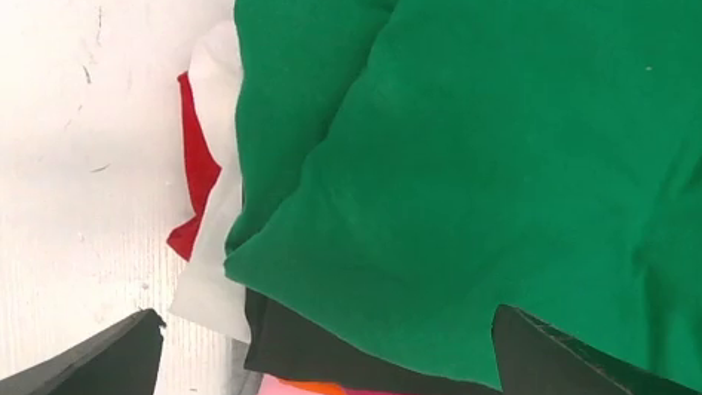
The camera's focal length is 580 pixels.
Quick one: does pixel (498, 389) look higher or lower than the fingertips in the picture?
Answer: Lower.
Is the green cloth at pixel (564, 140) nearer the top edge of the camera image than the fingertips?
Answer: Yes.
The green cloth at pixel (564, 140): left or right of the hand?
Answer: Right.
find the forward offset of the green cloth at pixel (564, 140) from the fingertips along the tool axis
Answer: About 2.9 in.
